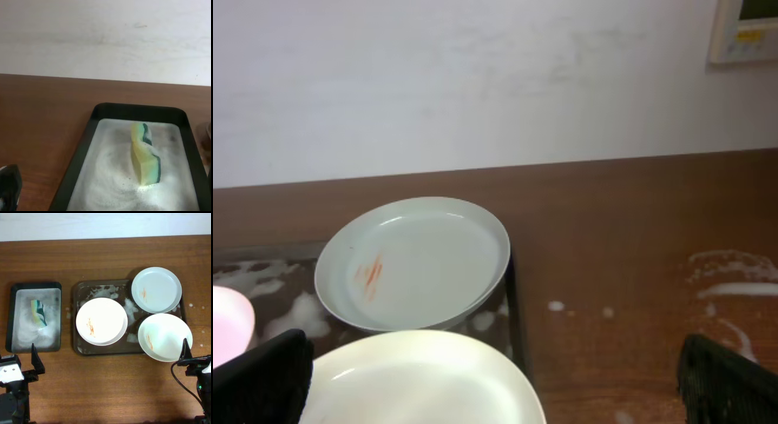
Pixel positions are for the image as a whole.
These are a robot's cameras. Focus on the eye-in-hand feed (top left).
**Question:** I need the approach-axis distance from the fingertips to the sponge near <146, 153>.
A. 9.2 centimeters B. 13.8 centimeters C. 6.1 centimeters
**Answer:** B

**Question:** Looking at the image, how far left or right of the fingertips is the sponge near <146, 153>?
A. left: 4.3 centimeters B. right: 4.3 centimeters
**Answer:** B

